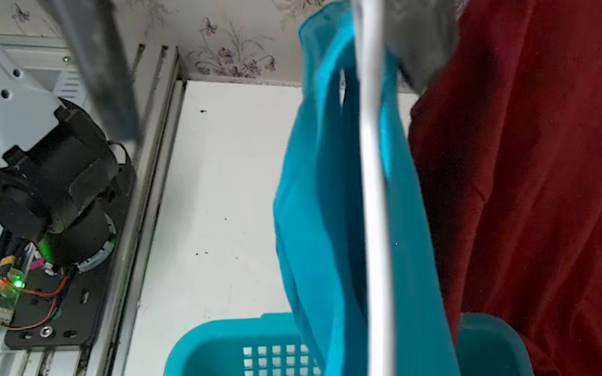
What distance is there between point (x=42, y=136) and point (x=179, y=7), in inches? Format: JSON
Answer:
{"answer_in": 13.5}
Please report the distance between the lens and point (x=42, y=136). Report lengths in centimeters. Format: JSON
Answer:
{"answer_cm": 41.6}
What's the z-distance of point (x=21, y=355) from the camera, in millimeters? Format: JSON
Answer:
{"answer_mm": 473}
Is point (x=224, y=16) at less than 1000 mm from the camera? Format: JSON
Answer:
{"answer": true}
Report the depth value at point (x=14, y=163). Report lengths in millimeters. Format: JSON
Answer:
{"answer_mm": 404}
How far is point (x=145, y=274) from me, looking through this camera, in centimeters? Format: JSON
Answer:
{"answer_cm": 52.8}
